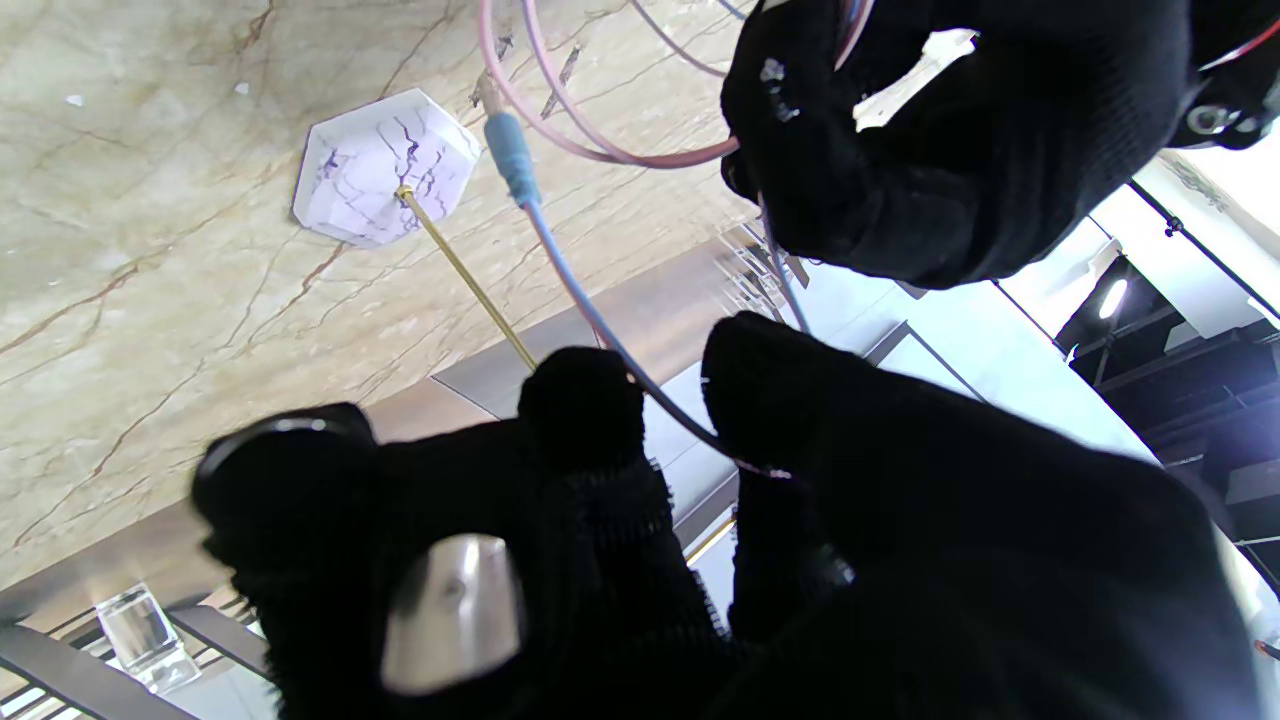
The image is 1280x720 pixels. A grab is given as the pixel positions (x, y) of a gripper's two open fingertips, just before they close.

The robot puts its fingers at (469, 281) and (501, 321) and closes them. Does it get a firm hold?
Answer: Yes

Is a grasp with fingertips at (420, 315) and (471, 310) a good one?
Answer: No

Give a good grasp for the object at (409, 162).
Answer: [[446, 326], [514, 271]]

